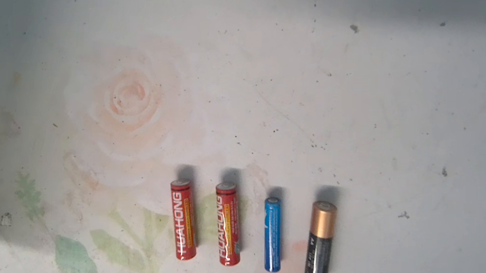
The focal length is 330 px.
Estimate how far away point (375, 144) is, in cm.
19.2
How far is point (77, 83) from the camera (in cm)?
22.5
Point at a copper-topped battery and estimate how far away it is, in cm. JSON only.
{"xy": [323, 208], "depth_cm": 19.3}
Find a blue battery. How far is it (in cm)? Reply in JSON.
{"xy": [271, 204], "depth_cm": 20.1}
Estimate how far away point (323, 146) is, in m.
0.198
